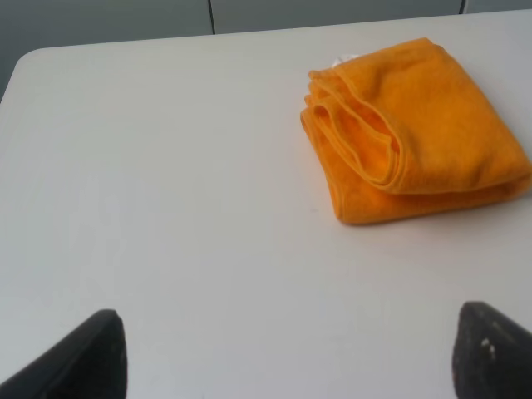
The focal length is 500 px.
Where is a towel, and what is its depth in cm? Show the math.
Location: (416, 128)
Opposite edges: (320, 163), (494, 109)
Span in the image = sqrt((494 - 320)^2 + (163 - 109)^2) = 182 px
Physical span: about 16.6 cm
Depth = focal length * physical span / span in the image = 500 * 16.6 / 182 = 45.6 cm
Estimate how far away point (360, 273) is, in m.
0.431
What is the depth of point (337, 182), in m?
0.459
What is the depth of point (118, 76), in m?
0.615
